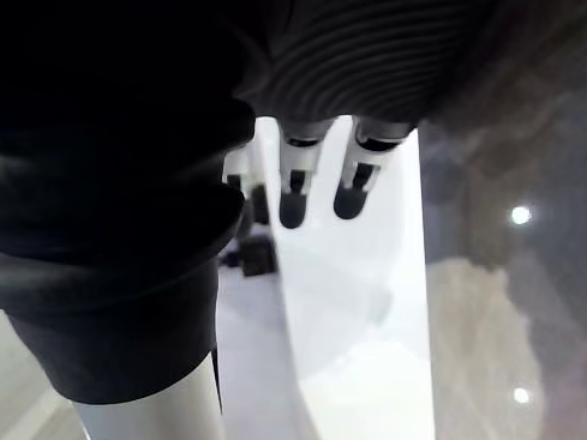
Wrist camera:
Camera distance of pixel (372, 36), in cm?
7.2 cm

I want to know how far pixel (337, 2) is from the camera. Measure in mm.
65 mm

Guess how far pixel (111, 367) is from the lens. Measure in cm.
6.0 cm

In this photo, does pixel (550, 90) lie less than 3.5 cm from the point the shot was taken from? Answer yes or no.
no

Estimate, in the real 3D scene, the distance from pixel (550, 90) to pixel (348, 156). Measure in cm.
8.2 cm

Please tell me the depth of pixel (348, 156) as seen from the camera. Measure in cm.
15.2 cm

